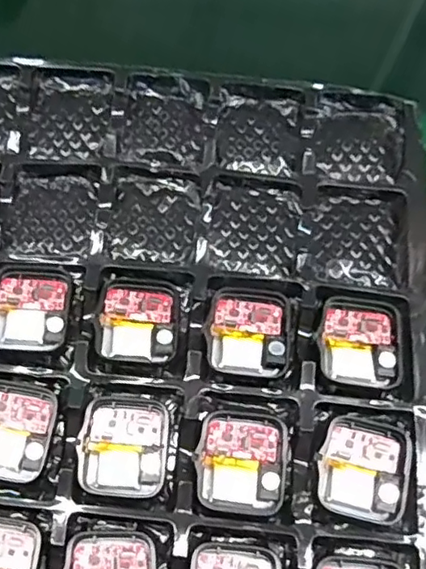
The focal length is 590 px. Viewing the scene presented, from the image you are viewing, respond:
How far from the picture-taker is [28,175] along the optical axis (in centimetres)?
30.8

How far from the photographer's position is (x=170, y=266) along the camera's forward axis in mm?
289

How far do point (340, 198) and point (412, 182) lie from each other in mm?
33

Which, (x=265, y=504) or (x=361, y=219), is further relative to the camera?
(x=361, y=219)

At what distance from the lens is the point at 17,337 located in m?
0.259

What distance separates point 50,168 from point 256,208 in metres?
0.107

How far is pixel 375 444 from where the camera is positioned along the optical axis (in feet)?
0.837

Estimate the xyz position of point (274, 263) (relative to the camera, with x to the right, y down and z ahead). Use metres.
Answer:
(0.028, -0.008, 0.298)

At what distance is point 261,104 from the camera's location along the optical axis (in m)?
0.345

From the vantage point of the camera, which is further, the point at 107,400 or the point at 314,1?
the point at 314,1

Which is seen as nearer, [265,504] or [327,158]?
[265,504]

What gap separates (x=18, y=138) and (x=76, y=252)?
76 millimetres

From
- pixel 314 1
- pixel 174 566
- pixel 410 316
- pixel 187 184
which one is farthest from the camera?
pixel 314 1

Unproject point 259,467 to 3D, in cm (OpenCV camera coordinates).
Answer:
(2.0, 7.8, 24.5)

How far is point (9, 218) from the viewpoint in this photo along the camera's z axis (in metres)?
0.293

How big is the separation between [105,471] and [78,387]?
0.039 metres

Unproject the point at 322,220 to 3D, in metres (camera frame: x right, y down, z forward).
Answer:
(0.053, -0.029, 0.314)

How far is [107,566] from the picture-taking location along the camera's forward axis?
0.220m

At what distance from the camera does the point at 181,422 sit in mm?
254

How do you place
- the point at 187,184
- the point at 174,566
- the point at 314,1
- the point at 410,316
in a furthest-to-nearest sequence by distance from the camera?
the point at 314,1
the point at 187,184
the point at 410,316
the point at 174,566

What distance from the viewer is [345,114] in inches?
13.52

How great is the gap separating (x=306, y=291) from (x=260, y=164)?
8.0 cm

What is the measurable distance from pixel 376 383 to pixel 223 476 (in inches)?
3.13
